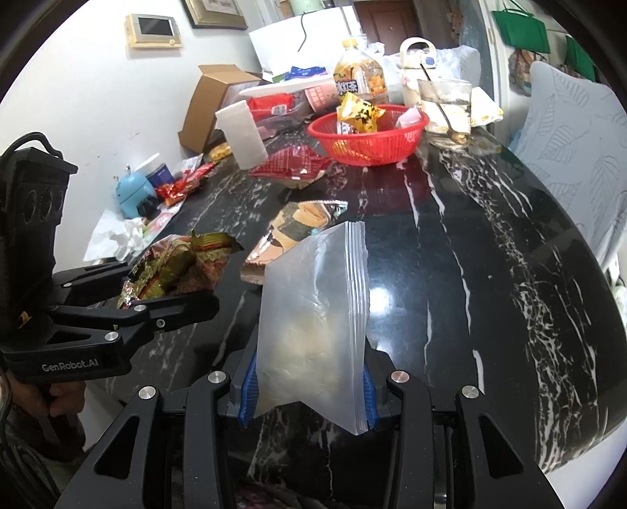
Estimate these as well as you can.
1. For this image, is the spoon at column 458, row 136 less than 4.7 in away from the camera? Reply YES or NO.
NO.
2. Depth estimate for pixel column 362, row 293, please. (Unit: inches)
3.7 in.
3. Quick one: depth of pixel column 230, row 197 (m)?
0.357 m.
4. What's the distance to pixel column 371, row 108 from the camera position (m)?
0.295 m.
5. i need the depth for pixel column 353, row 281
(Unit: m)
0.097 m.
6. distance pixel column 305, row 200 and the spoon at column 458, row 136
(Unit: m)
0.252 m.
